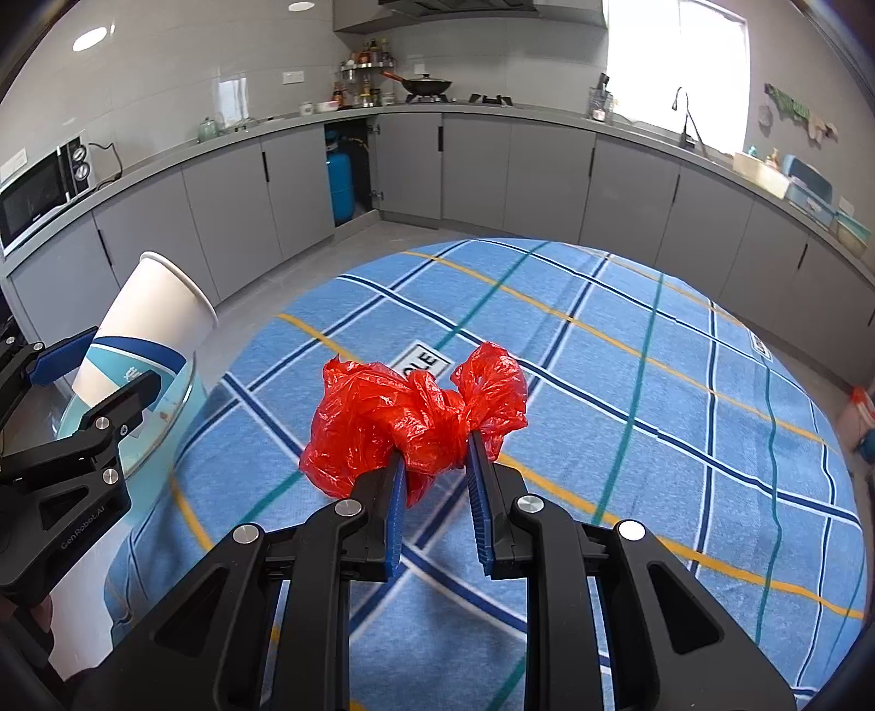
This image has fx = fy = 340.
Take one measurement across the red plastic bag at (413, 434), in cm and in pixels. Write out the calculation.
Real size ≈ 4.7 cm
Edges: (408, 374), (420, 499)
Size in pixels = √((420 − 408)² + (499 − 374)²) = 126 px
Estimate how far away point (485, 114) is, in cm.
137.9
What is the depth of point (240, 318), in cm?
133.2
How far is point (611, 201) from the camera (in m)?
1.363
